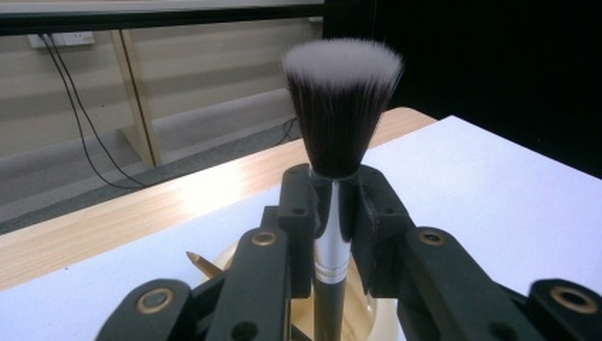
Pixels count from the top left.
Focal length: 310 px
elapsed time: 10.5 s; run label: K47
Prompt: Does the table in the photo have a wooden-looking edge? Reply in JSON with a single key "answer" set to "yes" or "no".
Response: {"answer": "yes"}

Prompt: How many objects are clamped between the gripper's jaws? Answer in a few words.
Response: Just one

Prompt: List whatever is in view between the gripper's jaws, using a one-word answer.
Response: Brush

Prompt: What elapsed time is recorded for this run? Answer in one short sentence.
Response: The elapsed time is 10.5 s.

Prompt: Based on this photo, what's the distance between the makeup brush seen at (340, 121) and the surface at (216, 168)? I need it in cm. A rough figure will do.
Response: Around 37 cm

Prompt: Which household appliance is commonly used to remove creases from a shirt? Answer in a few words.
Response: A clothes iron

